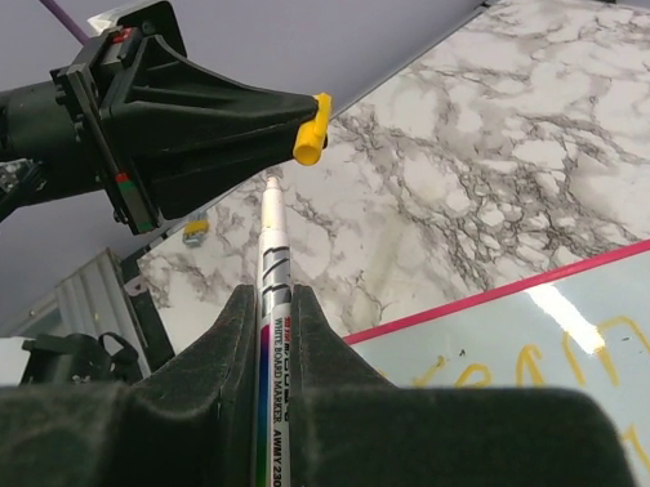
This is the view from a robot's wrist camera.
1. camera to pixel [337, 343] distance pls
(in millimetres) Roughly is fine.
99 mm
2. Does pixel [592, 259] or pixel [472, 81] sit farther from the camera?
pixel [472, 81]
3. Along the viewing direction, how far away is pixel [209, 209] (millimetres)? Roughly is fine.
698 mm
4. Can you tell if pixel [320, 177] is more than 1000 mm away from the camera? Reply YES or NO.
NO
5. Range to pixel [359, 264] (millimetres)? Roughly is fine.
551 mm
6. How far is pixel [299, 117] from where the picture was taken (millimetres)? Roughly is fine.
207 mm
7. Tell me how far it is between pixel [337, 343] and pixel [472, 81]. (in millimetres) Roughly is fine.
641 mm
